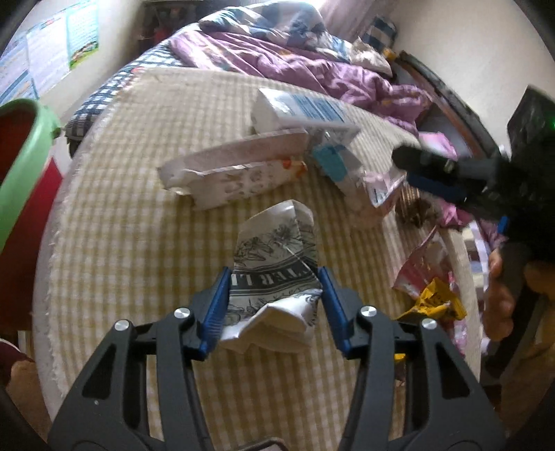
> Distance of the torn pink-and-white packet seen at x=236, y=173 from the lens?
approx. 130 millimetres
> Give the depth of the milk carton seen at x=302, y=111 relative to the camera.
approx. 176 millimetres
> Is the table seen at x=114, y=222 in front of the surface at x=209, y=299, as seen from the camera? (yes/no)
no
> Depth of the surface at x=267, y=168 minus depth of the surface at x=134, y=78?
approx. -45 millimetres
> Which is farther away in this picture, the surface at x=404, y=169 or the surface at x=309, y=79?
the surface at x=309, y=79
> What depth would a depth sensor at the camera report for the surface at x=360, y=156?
approx. 237 millimetres
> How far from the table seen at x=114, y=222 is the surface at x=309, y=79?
approx. 971 millimetres
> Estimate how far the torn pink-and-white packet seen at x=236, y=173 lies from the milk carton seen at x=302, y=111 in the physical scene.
approx. 96 millimetres
